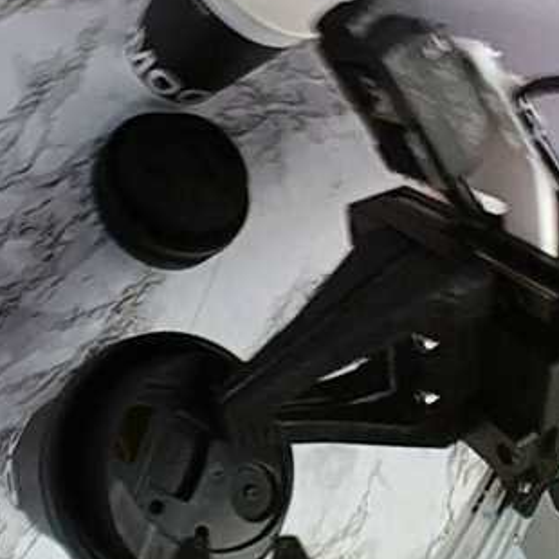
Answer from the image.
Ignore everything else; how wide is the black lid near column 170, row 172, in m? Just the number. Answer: 0.08
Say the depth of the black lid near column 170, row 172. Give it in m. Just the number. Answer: 0.32
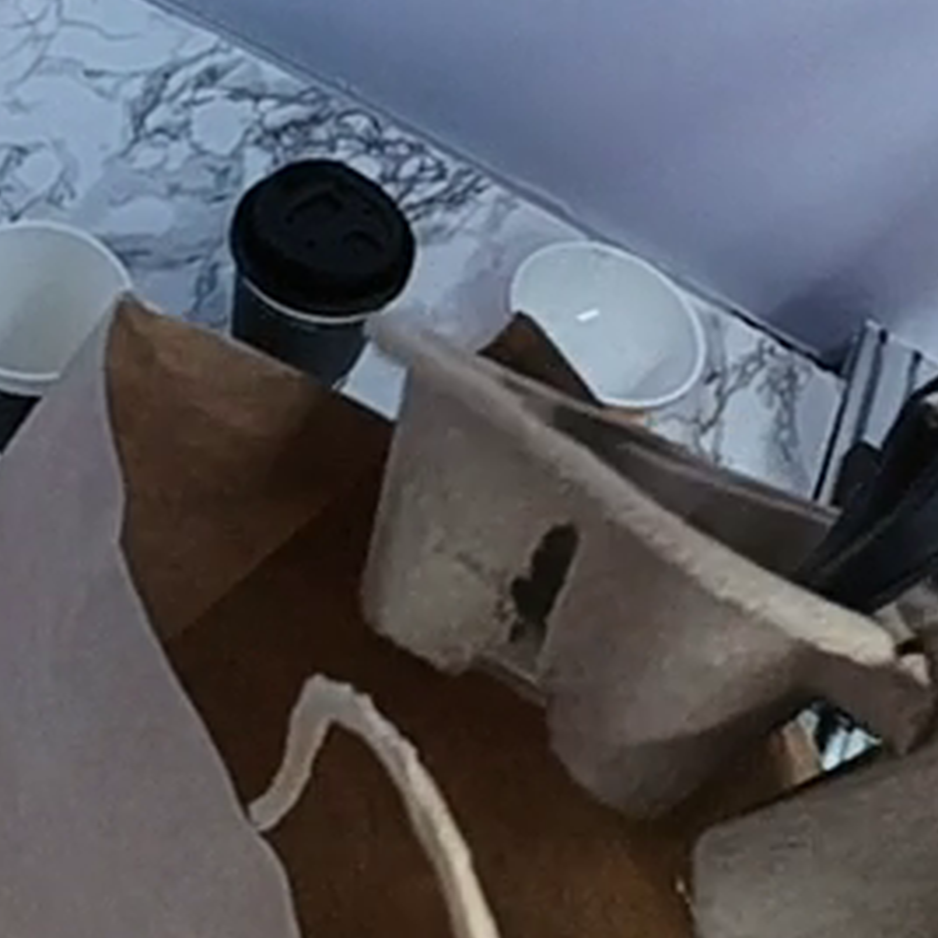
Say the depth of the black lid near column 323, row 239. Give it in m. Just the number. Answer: 0.54
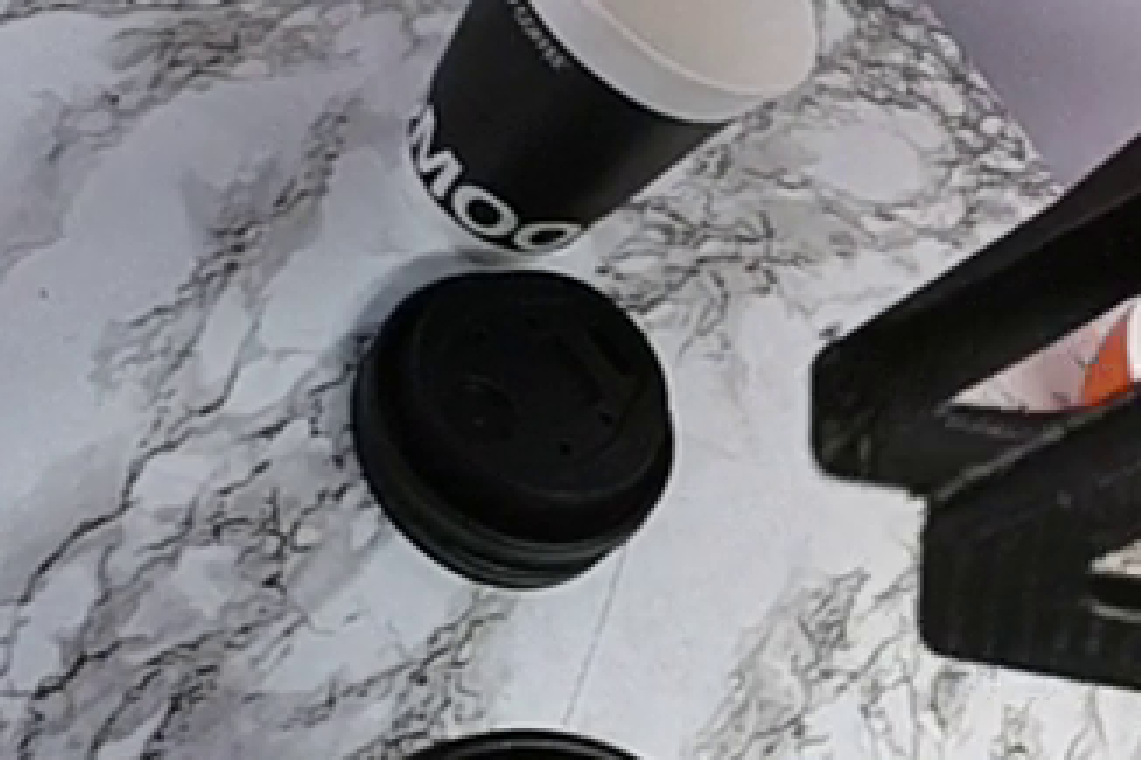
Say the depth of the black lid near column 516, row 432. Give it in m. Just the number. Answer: 0.30
